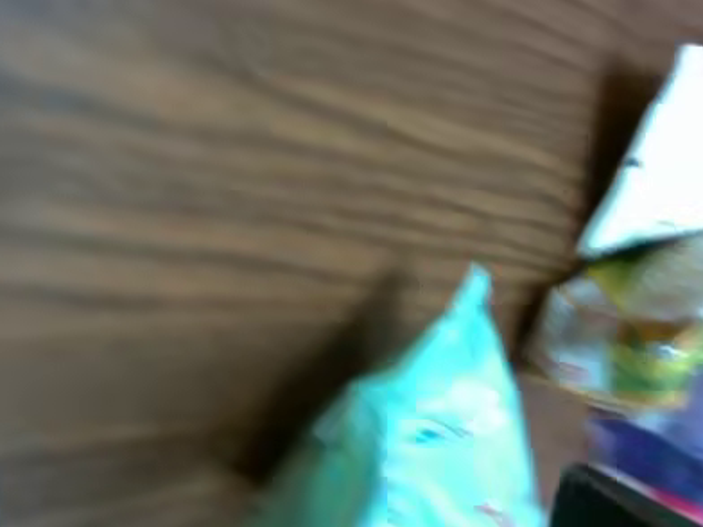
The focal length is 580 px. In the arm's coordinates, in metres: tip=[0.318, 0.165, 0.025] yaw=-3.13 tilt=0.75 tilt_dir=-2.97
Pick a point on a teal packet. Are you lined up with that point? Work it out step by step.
Teal packet: pixel (399, 522)
Where the gripper would land if it went straight down: (164, 419)
Gap right in the image ≈ 0.028 m
Gap up in the image ≈ -0.017 m
Image right, in the arm's axes = (cos(yaw), sin(yaw)) = (cos(-3.13), sin(-3.13)) = (-1.000, -0.012)
Image up, in the arm's axes = (-sin(yaw), cos(yaw)) = (0.012, -1.000)
Move = gap right × image right + gap up × image up = 0.028 × (-1.000, -0.012) + (-0.017) × (0.012, -1.000) = (-0.028, 0.017) m
Goal = tip + move = (0.318, 0.165) + (-0.028, 0.017) = (0.290, 0.182) m
Length of the move = √((-0.028)² + 0.017²) = 0.033 m
Lined up (within 0.02 m)? 0.033 ≥ 0.02, so no
